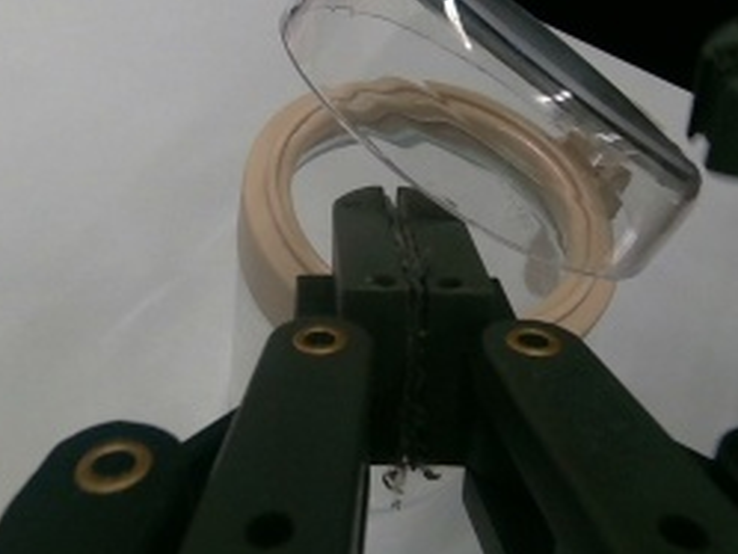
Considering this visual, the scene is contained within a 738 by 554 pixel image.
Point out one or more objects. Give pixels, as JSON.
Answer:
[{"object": "pale wooden ring", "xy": [274, 208]}, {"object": "clear round lid", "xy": [460, 96]}]

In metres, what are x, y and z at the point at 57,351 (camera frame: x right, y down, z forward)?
(-0.097, 0.023, 0.196)

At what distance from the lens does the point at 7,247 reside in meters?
0.214

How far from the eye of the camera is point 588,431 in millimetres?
63

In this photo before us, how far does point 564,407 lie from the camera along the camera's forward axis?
66mm

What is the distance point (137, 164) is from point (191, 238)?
43 mm

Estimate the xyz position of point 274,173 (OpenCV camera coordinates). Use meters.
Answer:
(-0.019, -0.021, 0.127)

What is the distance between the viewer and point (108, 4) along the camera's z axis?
1.002ft

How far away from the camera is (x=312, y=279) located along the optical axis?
0.098 metres

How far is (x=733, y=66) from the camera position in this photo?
0.128 meters

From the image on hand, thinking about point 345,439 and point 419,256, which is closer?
point 345,439

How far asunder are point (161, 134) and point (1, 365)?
11.3 centimetres

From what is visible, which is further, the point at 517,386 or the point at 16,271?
the point at 16,271

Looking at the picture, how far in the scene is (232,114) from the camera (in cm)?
27.5

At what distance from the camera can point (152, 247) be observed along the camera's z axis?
0.226m

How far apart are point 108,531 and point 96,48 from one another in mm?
282

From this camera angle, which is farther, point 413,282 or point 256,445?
point 413,282

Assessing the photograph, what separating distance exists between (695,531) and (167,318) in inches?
7.22
